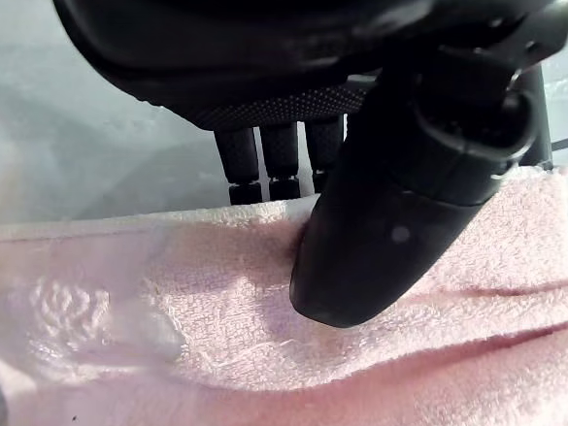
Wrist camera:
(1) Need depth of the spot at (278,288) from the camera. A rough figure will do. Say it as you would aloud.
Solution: ten centimetres
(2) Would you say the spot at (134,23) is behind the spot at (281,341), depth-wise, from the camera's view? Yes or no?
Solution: no
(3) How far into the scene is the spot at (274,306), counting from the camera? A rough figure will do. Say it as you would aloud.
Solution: eleven centimetres
